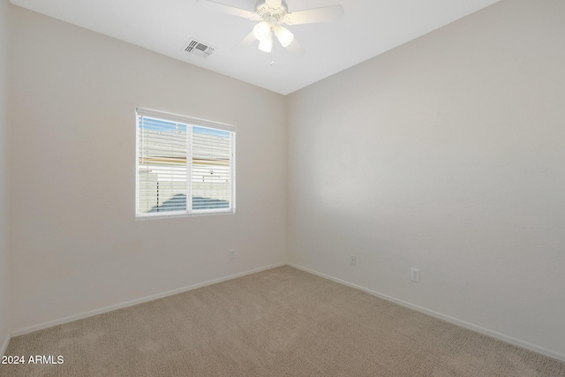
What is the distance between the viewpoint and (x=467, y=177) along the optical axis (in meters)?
2.18

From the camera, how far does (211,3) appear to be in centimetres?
161

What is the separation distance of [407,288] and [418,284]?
0.13 metres

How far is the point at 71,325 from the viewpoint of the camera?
7.14ft

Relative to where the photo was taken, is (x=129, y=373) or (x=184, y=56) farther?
(x=184, y=56)

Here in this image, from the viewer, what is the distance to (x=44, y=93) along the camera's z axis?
2.13 meters

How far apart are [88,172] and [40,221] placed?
54cm

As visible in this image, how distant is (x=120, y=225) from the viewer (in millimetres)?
2500

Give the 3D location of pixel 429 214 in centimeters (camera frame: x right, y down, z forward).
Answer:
(144, 26, 242)

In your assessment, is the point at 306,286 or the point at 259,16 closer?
the point at 259,16

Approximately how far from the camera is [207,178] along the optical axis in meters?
3.21

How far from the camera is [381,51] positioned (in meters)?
2.72

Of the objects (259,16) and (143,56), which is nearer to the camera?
(259,16)

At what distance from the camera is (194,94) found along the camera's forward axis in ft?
9.84

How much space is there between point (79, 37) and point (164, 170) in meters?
1.43

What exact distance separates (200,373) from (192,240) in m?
1.59

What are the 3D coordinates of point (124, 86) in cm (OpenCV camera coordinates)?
(-162, -105, 252)

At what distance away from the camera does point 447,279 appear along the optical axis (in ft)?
7.54

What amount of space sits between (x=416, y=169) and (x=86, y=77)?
3.33m

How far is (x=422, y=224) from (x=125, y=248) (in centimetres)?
303

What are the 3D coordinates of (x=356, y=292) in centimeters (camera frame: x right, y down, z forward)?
(87, 123, 290)

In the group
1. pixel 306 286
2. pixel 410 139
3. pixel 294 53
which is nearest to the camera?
pixel 294 53

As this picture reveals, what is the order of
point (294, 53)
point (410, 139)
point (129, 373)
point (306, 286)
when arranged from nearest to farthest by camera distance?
point (129, 373) → point (294, 53) → point (410, 139) → point (306, 286)
